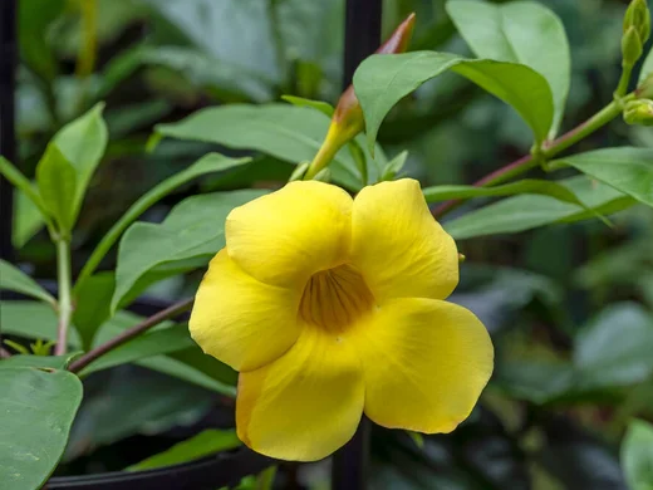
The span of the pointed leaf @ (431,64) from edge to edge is 3 centimeters.
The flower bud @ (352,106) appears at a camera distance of 32 centimeters.
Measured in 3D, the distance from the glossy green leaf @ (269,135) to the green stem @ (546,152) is 9 centimeters.
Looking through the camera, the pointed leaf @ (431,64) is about 31 centimeters away.
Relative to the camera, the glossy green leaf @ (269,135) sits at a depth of 38 centimeters.
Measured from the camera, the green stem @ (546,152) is 35 centimeters away.
